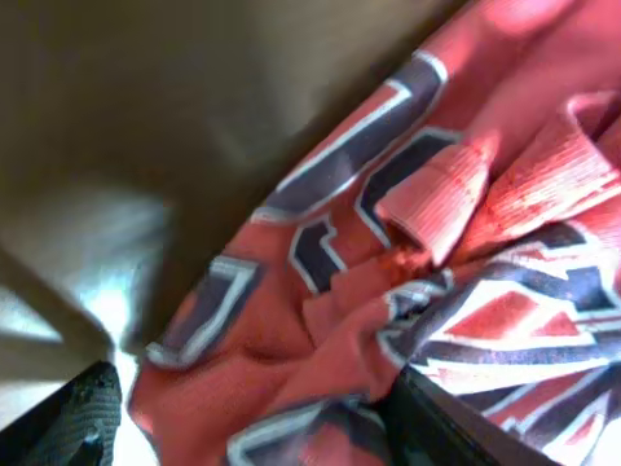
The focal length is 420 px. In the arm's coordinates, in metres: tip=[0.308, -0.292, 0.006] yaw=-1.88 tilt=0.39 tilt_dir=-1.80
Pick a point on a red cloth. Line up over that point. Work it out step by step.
Red cloth: at (506, 232)
Spot straight below the gripper: (244, 383)
Gap right in the picture ≈ 0.057 m
Gap up in the picture ≈ 0.034 m
Picture right, in the arm's axes = (cos(yaw), sin(yaw)) = (cos(-1.88), sin(-1.88)) = (-0.304, -0.953)
Picture up, in the arm's axes = (-sin(yaw), cos(yaw)) = (0.953, -0.304)
Move = gap right × picture right + gap up × picture up = 0.057 × (-0.304, -0.953) + 0.034 × (0.953, -0.304) = (0.015, -0.065) m
Goal = tip + move = (0.308, -0.292) + (0.015, -0.065) = (0.323, -0.357) m
Distance to move = √(0.015² + (-0.065)²) = 0.067 m
Lined up to begin with (within 0.02 m)? 0.067 ≥ 0.02, so no
